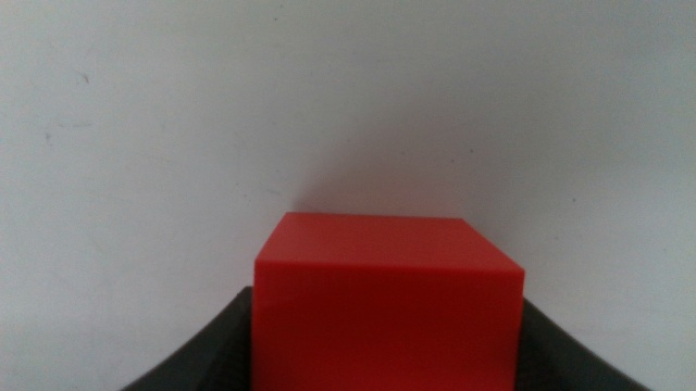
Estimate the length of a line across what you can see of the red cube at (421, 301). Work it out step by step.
Actual size ≈ 5.5 cm
Opposite edges: (252, 301), (522, 301)
Apparent size = 522 - 252 = 270 px
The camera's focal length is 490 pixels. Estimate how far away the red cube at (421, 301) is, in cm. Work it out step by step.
Distance from the camera = focal length × actual size / apparent size = 490 × 5.5 / 270 = 10.0 cm
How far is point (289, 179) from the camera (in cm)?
13.9
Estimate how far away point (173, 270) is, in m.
0.144
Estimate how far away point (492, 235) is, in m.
0.145
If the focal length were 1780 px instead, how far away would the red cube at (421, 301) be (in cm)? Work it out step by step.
Distance from the camera = focal length × actual size / apparent size = 1780 × 5.5 / 270 = 36.3 cm
